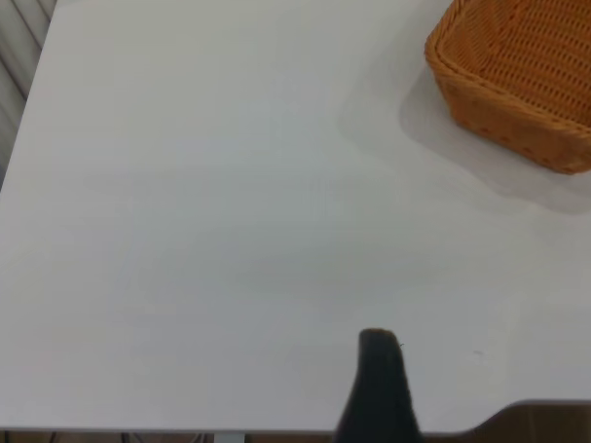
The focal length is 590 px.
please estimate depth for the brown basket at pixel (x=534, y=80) 56.8 cm.
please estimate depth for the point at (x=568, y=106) 55.3 cm.
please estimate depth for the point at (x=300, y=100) 59.9 cm.
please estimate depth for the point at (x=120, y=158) 57.6 cm.
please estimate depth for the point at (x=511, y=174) 55.1 cm.
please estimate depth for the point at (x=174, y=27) 64.8 cm.
